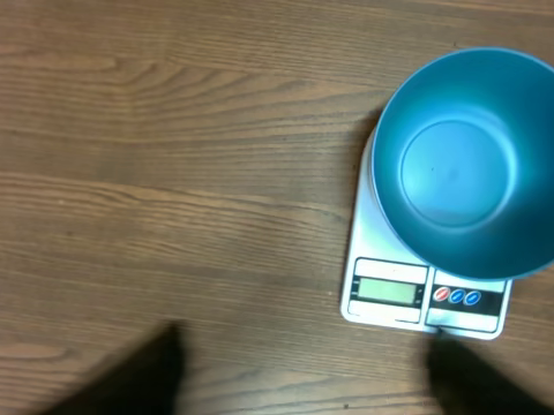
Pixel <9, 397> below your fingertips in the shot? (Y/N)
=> Y
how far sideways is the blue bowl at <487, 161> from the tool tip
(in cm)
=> Right: 15.3 centimetres
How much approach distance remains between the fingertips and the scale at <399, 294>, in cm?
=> Approx. 20.5 centimetres
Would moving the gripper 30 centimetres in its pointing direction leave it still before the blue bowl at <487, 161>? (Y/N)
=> N
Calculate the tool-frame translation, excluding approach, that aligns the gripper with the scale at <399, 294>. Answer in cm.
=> Right: 8.0 centimetres; down: 15.2 centimetres
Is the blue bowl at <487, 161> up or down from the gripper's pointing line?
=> Down
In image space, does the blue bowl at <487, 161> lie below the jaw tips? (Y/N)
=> N
